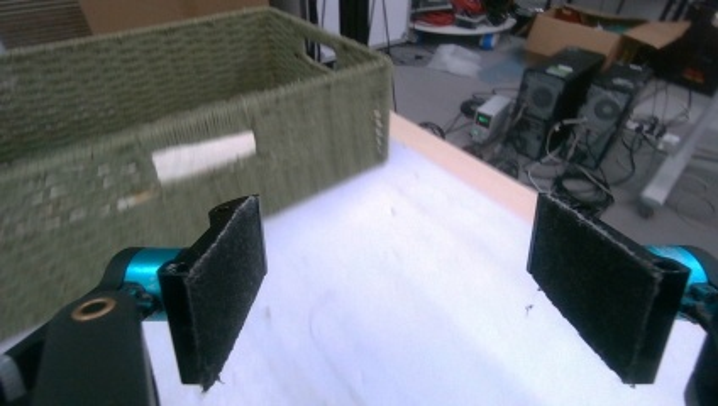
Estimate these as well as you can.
1. The cloth seen at (204,158) and the basket seen at (170,100): which of them is farther from the lens?
the basket
2. Compute the depth of the spot at pixel (33,88) in camera coordinates. I need it in m.
0.39 metres
3. which one closer to camera, the spot at pixel (683,65) or the spot at pixel (370,276)?
the spot at pixel (370,276)
4. Quick one: how much further out is the spot at pixel (556,24) than the spot at pixel (585,92)? I need it in m.
0.64 metres
5. Need depth of the spot at pixel (510,44) from the camera. I need it in m.
2.72 metres
